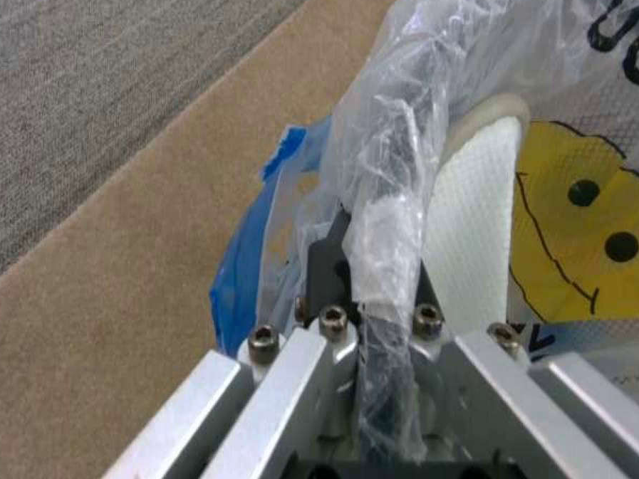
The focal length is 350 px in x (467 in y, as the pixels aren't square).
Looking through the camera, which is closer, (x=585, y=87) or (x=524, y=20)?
(x=524, y=20)

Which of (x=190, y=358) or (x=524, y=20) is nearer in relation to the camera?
(x=524, y=20)

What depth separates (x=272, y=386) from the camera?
7.8 cm

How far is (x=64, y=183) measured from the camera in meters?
0.442

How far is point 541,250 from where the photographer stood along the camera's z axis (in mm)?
212

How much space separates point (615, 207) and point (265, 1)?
63.0 cm

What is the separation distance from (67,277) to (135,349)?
0.336 ft

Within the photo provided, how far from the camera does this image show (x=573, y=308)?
203 mm

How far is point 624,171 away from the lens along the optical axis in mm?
170

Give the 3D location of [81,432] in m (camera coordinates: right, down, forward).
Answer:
(-0.242, 0.147, 0.353)

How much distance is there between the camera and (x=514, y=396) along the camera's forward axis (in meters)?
0.072

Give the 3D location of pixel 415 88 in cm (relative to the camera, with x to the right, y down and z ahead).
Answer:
(3.2, -3.7, 11.3)

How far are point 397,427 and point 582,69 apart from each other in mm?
147

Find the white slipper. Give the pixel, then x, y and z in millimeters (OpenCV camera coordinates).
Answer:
[475,220], at (72, -6, 158)

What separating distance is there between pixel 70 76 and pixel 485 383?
60.8 cm

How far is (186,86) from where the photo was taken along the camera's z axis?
0.540m

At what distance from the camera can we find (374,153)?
11.1 centimetres

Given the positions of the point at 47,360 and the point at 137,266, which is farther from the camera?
the point at 137,266
